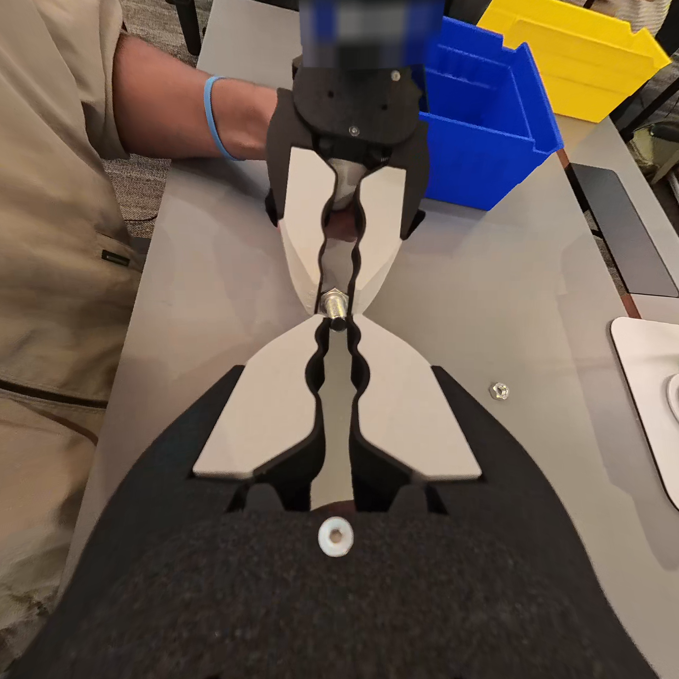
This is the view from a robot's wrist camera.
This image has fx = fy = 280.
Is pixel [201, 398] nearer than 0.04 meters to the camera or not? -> no
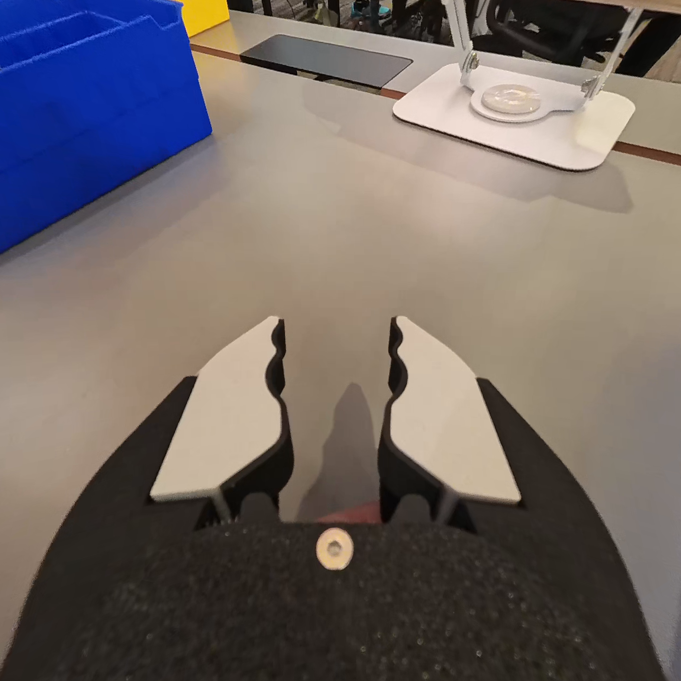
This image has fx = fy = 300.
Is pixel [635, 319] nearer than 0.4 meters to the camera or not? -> yes
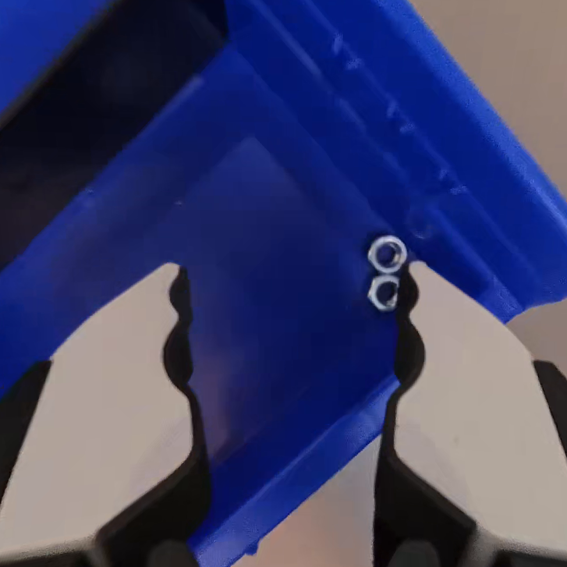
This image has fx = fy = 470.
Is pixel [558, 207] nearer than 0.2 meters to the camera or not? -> yes
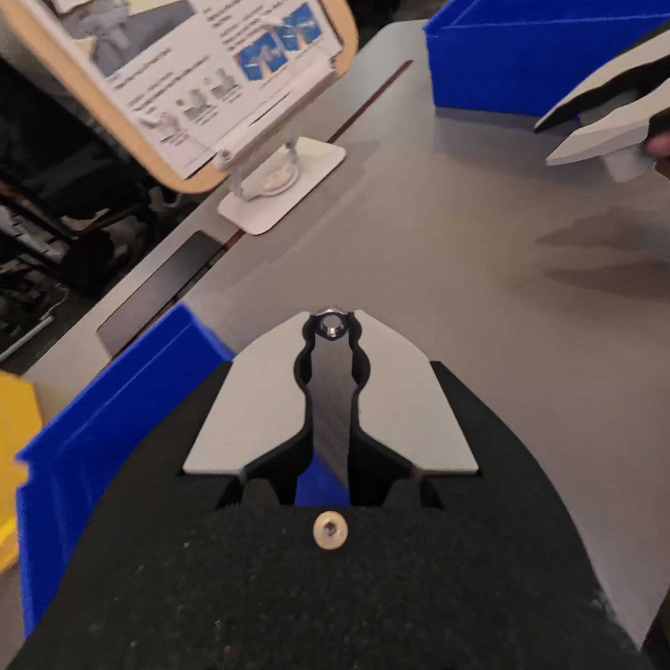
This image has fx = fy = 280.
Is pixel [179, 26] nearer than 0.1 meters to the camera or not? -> no
